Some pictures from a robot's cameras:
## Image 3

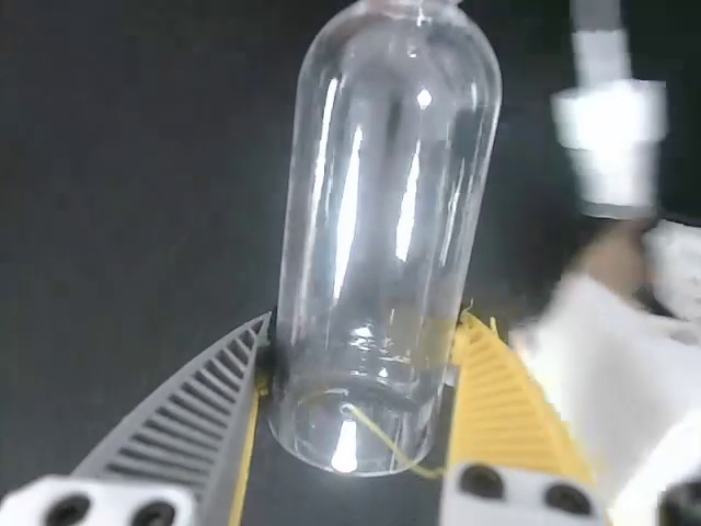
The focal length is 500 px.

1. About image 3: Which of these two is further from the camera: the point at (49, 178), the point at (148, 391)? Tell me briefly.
Probably the point at (148, 391).
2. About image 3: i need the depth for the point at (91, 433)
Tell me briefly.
Somewhere near 11.1 inches.
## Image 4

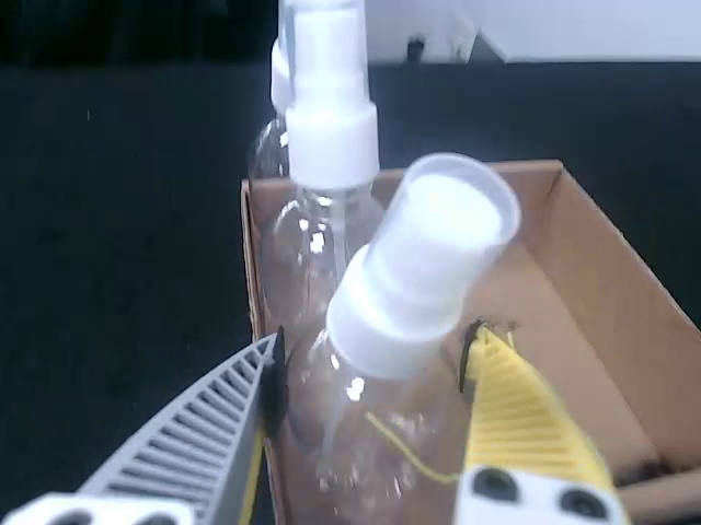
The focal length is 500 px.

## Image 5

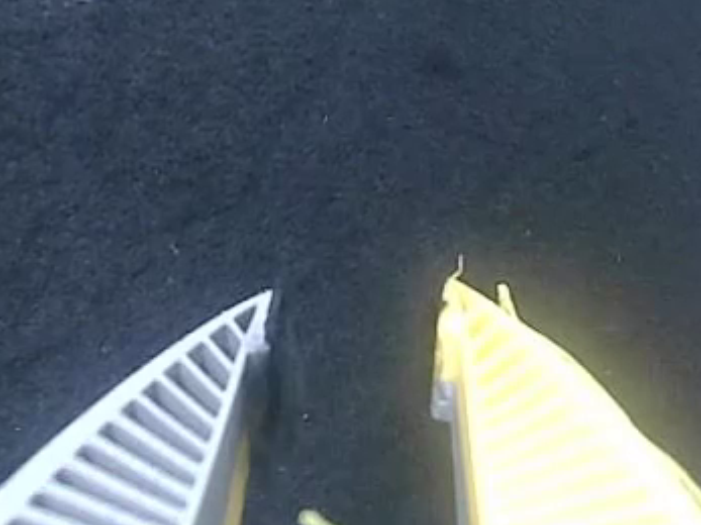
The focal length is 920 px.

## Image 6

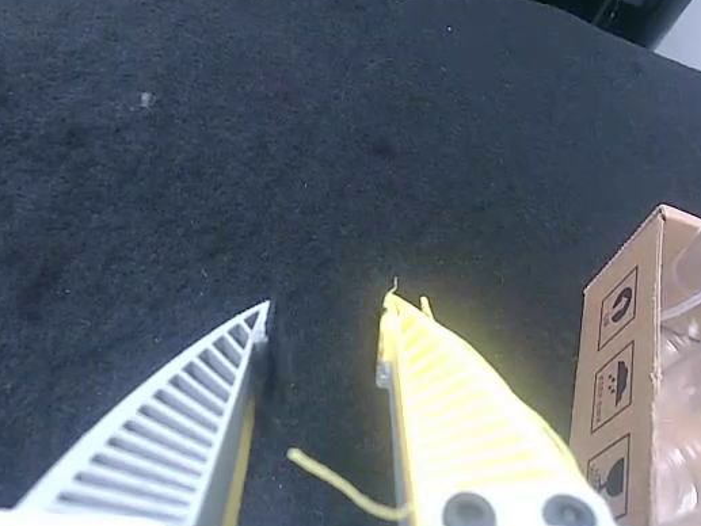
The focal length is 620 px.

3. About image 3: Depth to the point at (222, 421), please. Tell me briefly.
Maybe 4.5 inches.
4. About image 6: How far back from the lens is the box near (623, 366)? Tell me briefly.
Somewhere near 7.6 inches.
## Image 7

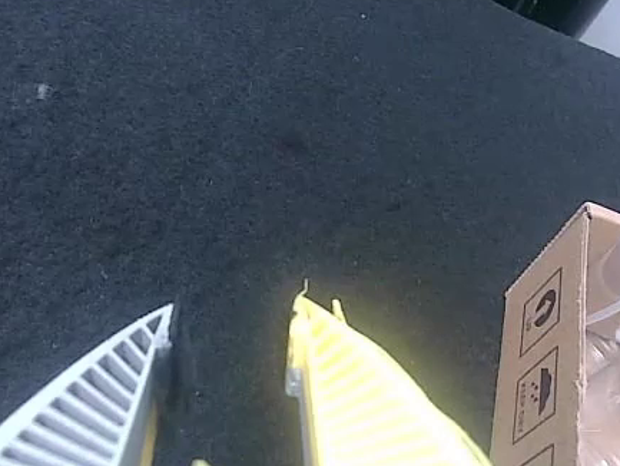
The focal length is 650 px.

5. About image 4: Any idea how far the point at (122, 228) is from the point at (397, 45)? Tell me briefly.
Roughly 61.5 inches.
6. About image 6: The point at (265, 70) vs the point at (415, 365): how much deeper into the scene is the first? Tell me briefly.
Depth difference is 7.0 inches.
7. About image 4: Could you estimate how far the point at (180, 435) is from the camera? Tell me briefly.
3.5 inches, roughly.
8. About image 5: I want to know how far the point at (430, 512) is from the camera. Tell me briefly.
Approximately 7.6 inches.
